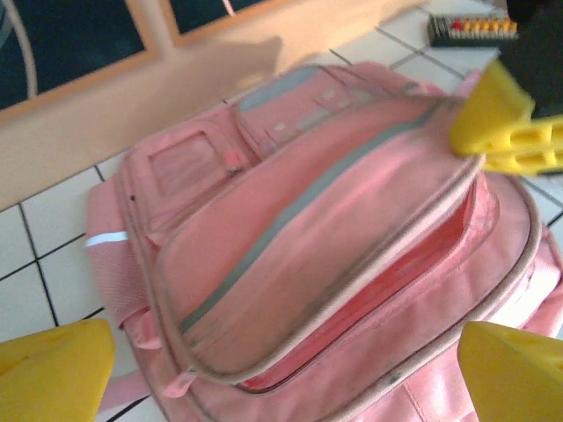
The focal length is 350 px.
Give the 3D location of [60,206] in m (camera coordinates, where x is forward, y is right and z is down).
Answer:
(0.424, -0.270, -0.009)

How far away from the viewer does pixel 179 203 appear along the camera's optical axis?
0.330m

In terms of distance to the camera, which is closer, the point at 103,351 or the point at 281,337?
the point at 103,351

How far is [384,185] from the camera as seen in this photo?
0.171m

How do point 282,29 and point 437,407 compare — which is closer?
point 437,407

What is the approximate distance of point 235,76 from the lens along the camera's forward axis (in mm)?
495

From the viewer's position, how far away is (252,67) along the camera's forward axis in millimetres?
501

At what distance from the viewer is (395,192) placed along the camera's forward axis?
166mm

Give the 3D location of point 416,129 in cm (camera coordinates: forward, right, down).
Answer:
(18.7, 7.4, -4.5)

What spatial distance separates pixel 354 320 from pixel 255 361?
0.056 m

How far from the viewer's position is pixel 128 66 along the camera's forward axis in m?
0.402

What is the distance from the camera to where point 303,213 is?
0.186 meters

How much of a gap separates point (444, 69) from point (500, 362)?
542 millimetres

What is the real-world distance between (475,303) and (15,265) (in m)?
0.445

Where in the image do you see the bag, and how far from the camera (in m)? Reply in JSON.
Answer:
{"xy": [290, 221], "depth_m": 0.189}

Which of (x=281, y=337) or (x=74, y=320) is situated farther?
(x=74, y=320)

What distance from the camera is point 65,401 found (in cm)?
7.4

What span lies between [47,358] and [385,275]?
0.154 metres
